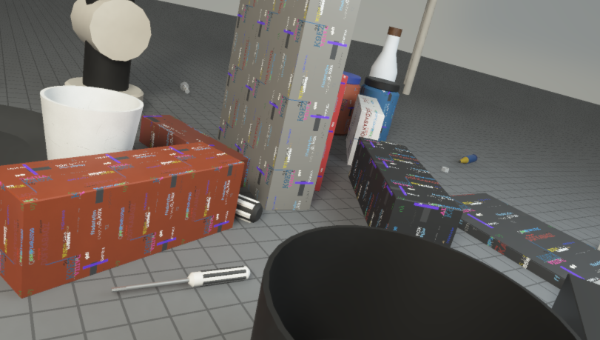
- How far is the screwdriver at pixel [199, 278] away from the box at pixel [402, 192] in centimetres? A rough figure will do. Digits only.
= 23
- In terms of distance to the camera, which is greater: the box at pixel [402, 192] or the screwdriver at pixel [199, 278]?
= box
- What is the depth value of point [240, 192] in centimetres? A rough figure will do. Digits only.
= 56
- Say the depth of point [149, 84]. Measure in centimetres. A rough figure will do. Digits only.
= 101
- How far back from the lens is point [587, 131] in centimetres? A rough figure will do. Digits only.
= 202
